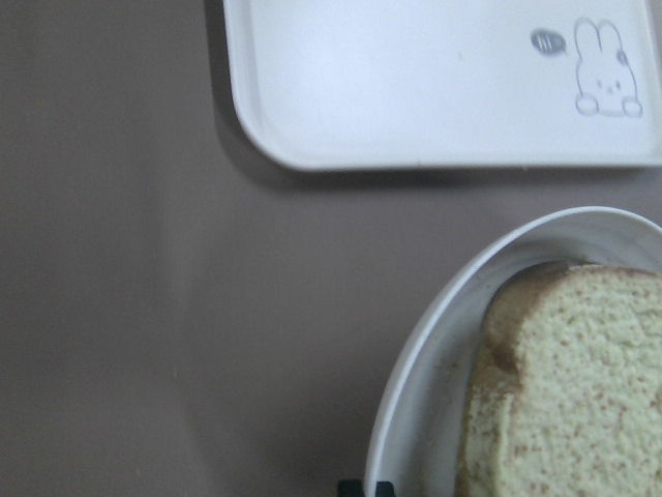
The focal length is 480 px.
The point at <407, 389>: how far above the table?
0.066 m.
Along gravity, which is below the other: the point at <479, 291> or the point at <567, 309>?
The point at <479, 291>.
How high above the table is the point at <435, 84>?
0.000 m.
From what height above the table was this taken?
0.223 m.
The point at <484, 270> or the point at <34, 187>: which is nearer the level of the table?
The point at <34, 187>.
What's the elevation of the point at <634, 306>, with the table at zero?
0.102 m.
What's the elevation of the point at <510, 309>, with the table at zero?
0.091 m.
